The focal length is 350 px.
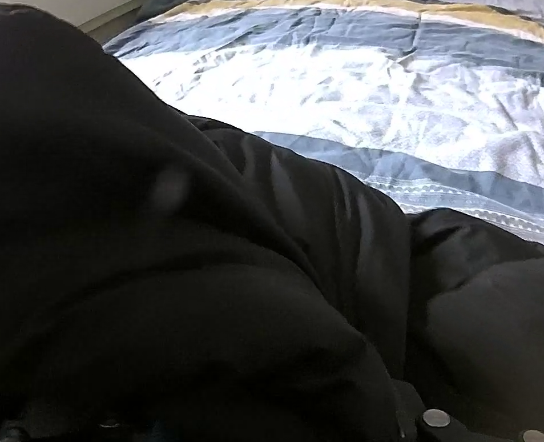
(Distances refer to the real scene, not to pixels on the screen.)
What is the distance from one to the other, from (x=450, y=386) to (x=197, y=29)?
1.05 meters

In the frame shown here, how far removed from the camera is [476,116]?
1.233 feet

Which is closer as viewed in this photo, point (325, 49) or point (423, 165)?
point (423, 165)

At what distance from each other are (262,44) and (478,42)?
18.92 inches

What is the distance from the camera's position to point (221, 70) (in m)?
0.61

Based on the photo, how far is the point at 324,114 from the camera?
421mm

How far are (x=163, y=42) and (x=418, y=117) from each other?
0.80 meters

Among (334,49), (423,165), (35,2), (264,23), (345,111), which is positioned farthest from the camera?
(35,2)

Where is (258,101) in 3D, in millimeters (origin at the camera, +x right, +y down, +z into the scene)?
(-19, -170, 486)

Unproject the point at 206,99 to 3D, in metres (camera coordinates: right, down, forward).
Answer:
(-0.102, -0.195, 0.535)

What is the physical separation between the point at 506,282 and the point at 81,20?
6.241ft

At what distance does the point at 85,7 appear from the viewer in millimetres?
1338

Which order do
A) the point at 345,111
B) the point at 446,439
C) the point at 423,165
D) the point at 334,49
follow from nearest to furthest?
1. the point at 446,439
2. the point at 423,165
3. the point at 345,111
4. the point at 334,49

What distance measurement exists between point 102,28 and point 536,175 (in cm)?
190.9

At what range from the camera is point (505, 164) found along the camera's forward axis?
30.2 cm

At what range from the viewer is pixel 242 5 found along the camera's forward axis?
3.518 feet

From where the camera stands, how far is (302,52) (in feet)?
2.03

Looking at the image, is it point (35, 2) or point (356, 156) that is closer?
point (356, 156)

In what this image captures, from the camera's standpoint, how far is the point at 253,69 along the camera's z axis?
589mm

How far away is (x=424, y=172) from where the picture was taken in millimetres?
311

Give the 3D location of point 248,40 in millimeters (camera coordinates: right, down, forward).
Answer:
(-53, -412, 732)

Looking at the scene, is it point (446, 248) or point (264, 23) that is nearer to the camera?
point (446, 248)

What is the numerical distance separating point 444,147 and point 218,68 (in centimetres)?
45.9
